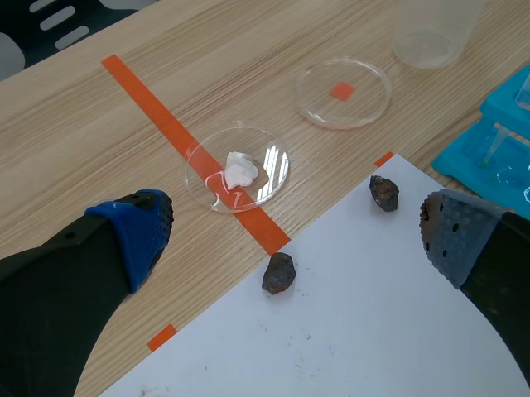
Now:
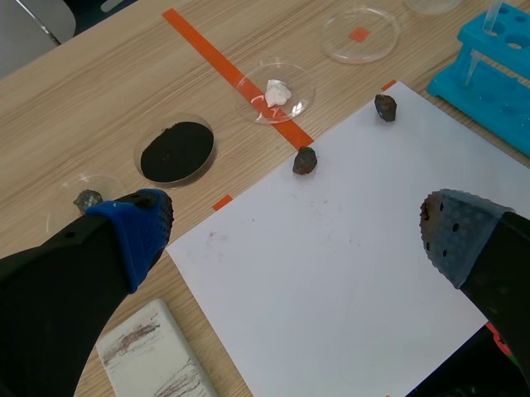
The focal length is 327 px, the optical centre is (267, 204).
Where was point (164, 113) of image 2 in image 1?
[91, 194]
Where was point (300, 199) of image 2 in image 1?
[273, 333]
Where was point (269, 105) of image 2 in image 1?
[230, 187]
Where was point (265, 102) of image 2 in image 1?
[224, 183]
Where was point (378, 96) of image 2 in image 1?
[373, 178]
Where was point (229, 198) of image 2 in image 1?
[173, 329]
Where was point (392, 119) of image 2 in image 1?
[394, 208]
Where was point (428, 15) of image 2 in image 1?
[423, 69]
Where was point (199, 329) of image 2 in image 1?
out of view
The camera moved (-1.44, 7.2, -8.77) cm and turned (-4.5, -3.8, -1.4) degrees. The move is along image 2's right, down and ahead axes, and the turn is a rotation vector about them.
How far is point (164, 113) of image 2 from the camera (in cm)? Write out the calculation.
Match in image 1: (91, 194)
Lens distortion: small
With the camera's turn undone = (91, 194) rotated by (4.5, 3.8, 1.4) degrees = (118, 165)
Shift in y = 165 − 113 = 52 px
Pixels from centre = 165 − 204 = -39 px
Depth = (focal length × move down − pixels from centre × move ahead) / shift = (327 × 7.2 − (-39) × (-8.77)) / 52 = (2354.4 − 342.03) / 52 = 2012.37 / 52 = 38.7 cm
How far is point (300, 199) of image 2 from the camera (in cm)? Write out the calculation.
Match in image 1: (273, 333)
Lens distortion: small
With the camera's turn undone = (273, 333) rotated by (4.5, 3.8, 1.4) degrees = (292, 305)
Shift in y = 305 − 199 = 106 px
Pixels from centre = 305 − 204 = 101 px
Depth = (focal length × move down − pixels from centre × move ahead) / shift = (327 × 7.2 − 101 × (-8.77)) / 106 = (2354.4 − (-885.77)) / 106 = 3240.17 / 106 = 30.6 cm
